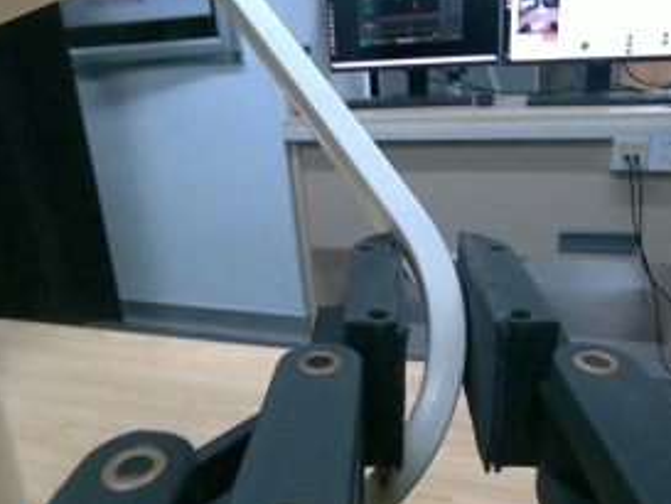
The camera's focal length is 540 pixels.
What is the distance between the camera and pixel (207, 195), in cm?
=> 178.1cm
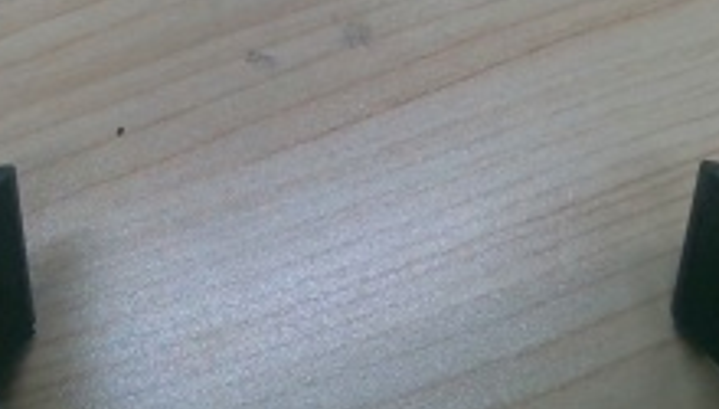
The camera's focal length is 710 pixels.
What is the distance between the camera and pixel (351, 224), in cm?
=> 11.2cm
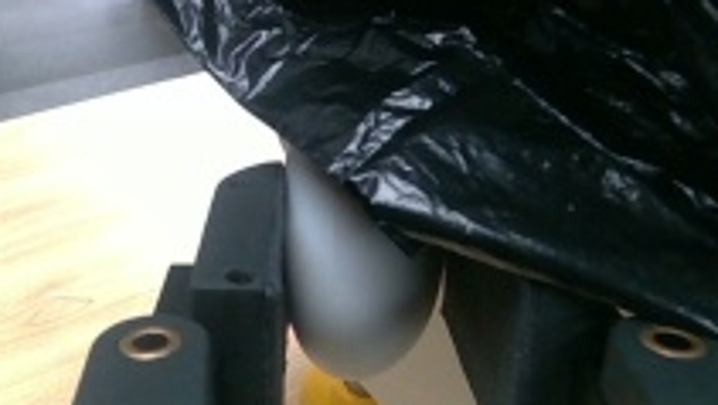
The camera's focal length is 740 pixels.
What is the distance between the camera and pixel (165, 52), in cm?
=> 185.6cm
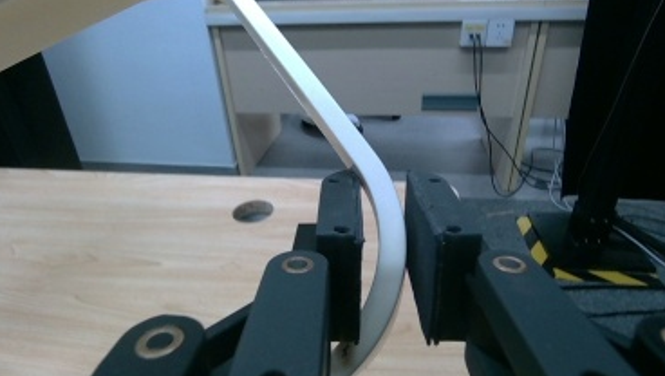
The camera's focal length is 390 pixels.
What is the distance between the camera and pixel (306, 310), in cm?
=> 5.9cm
